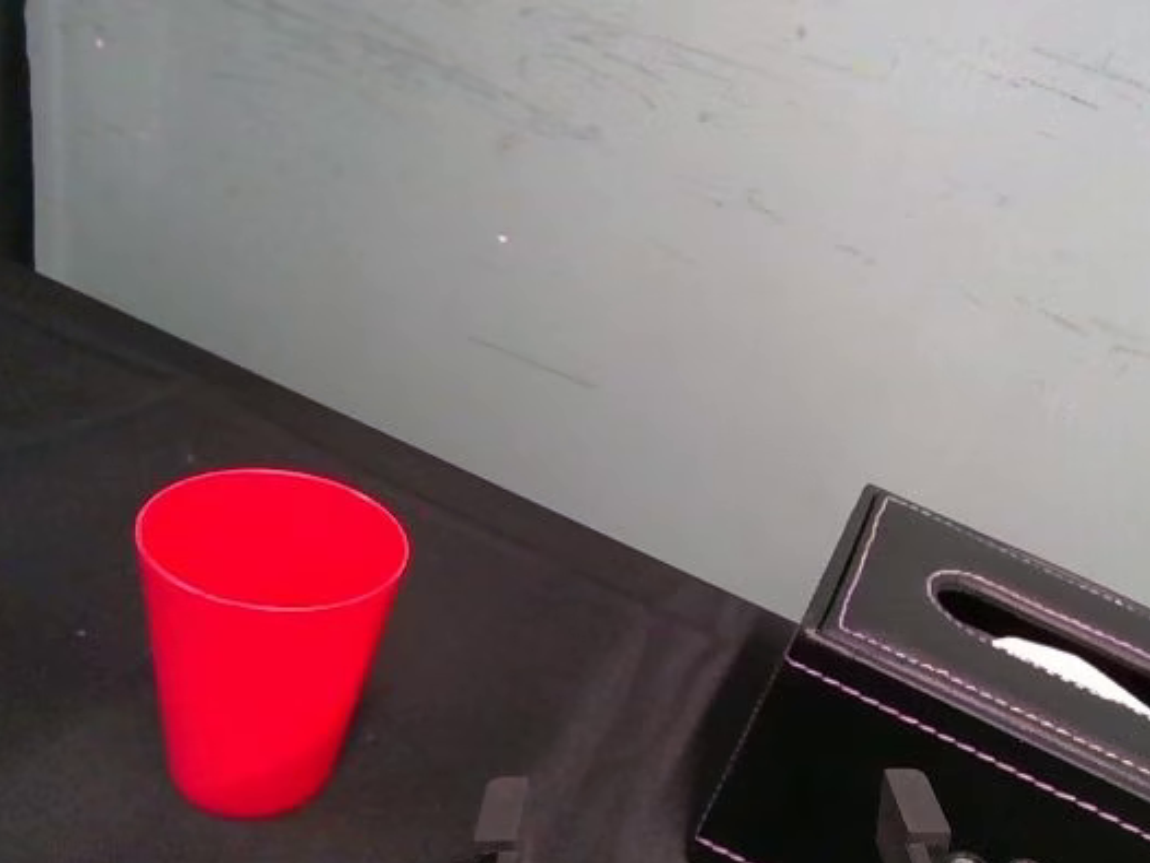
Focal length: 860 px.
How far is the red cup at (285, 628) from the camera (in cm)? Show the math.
Physical size: about 9.4 cm
Edges: (263, 471), (310, 798)
Apparent size = sqrt((310 - 263)^2 + (798 - 471)^2) = 330 px
Distance from the camera = focal length * physical size / apparent size = 860 * 9.4 / 330 = 24.5 cm
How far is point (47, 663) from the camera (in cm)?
26.1
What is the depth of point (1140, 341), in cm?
58.7
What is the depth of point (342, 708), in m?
0.23
